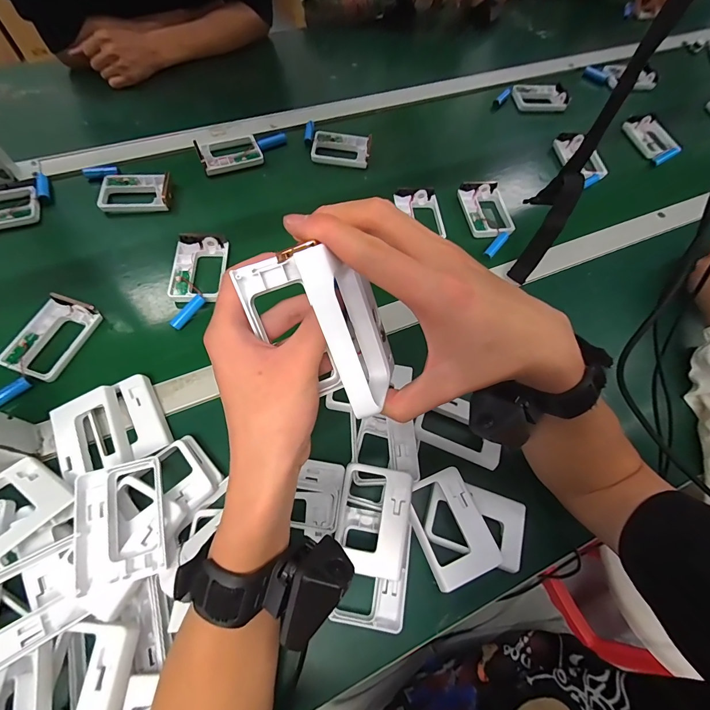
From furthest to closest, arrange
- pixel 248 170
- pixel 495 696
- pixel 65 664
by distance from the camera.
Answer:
pixel 248 170 > pixel 495 696 > pixel 65 664

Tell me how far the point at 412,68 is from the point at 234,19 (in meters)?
0.504

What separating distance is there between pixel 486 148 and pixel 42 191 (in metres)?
1.038

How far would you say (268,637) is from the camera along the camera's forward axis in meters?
0.229

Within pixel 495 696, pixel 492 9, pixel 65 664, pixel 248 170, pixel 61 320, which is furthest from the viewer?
pixel 492 9

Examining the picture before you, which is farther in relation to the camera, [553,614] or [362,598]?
[553,614]

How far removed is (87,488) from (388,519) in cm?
26.6

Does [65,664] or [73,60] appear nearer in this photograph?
[65,664]

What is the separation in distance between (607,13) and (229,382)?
148.5 cm

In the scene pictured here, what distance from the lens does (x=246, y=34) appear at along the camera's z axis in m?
0.724

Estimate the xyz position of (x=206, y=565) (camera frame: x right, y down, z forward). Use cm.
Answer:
(-8.3, 11.7, 19.8)

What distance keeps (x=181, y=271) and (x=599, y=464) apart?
20.16 inches

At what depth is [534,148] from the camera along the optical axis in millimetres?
873

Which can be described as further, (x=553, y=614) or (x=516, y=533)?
(x=553, y=614)

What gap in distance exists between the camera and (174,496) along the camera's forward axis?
330 millimetres

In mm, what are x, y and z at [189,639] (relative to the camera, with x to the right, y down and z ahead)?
(-99, 170, 214)

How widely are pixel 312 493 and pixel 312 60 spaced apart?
41.74 inches

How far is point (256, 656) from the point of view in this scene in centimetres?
22.4

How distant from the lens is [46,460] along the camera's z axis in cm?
36.6

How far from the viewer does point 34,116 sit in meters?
0.663

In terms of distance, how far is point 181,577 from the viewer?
200 mm

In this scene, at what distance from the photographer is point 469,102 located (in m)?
0.992

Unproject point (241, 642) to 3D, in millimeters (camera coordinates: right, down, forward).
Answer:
(-68, 173, 215)
